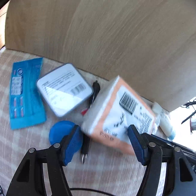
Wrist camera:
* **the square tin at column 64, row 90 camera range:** 123 millimetres
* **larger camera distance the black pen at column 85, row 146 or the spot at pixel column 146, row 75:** the spot at pixel column 146, row 75
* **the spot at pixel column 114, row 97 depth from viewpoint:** 104 millimetres
